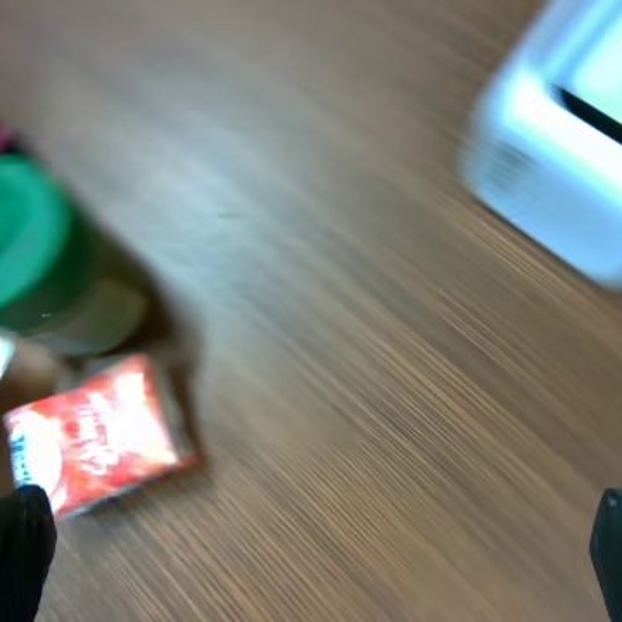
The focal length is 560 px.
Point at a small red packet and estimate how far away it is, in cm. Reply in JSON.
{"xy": [99, 439], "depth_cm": 25.0}
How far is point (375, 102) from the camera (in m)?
0.308
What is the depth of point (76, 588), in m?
0.254
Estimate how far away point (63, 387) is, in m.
0.282
